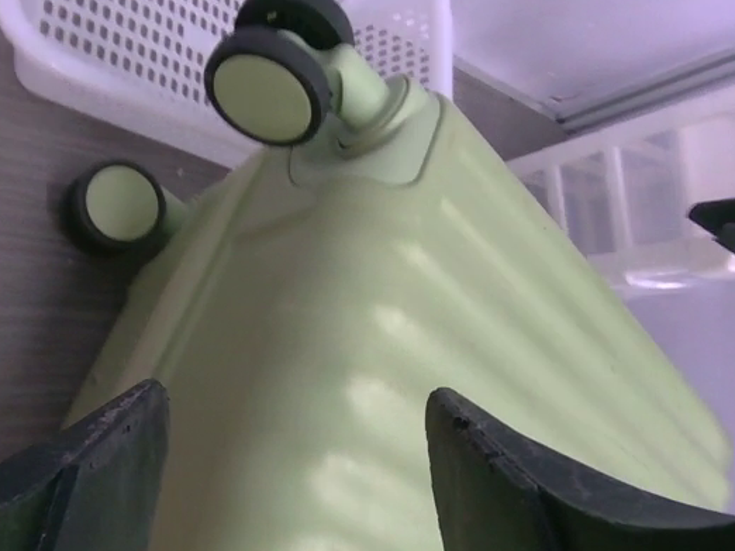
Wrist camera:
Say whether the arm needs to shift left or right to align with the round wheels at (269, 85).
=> left
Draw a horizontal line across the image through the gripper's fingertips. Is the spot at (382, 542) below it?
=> yes
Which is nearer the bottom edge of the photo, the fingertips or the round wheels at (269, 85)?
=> the fingertips
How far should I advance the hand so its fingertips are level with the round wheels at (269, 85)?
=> around 15.3 cm
